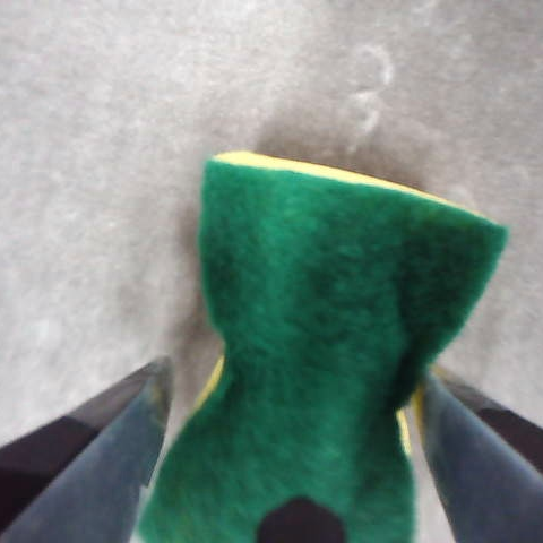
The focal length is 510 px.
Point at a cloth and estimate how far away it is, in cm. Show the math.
Location: (318, 375)
Endpoints: (301, 496), (361, 176)
Size in pixels = sqrt((361 - 301)^2 + (496 - 176)^2) = 326 px
Real size: about 7.4 cm
Distance = focal length * real size / size in pixels = 510 * 7.4 / 326 = 11.6 cm
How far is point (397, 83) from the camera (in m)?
0.14
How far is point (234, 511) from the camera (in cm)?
12.0
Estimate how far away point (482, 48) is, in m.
0.14
